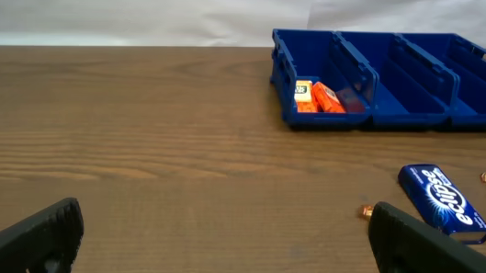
Prompt: Is the blue tray near x=411, y=80 less than 63 cm from the gripper's fingertips?
Response: yep

